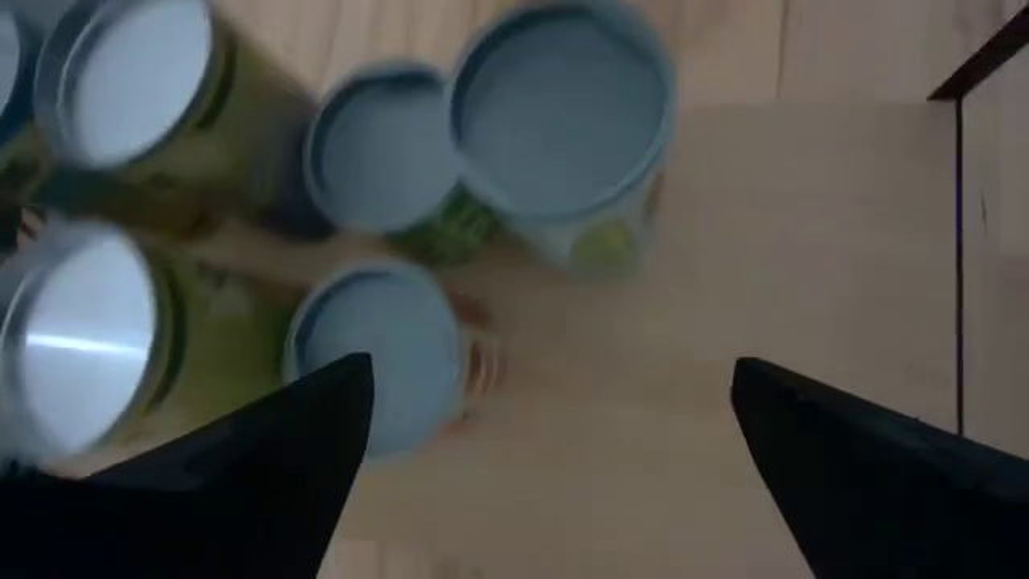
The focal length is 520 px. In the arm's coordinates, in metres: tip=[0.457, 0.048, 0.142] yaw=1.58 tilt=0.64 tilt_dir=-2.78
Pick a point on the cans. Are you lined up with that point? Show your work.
Cans: at (555, 129)
Spot straight below the gripper: (609, 403)
Gap right in the picture ~ -0.004 m
Gap up in the picture ~ 0.072 m
Picture right, in the arm's axes = (cos(yaw), sin(yaw)) = (cos(1.58), sin(1.58)) = (-0.009, 1.000)
Picture up, in the arm's axes = (-sin(yaw), cos(yaw)) = (-1.000, -0.009)
Move = gap right * picture right + gap up * picture up = -0.004 * (-0.009, 1.000) + 0.072 * (-1.000, -0.009) = (-0.072, -0.005) m
Target = tip + move = (0.457, 0.048) + (-0.072, -0.005) = (0.385, 0.043) m
Length of the move = sqrt((-0.072)**2 + (-0.005)**2) = 0.072 m
Lined up (within 0.02 m)? 0.072 >= 0.02, so no
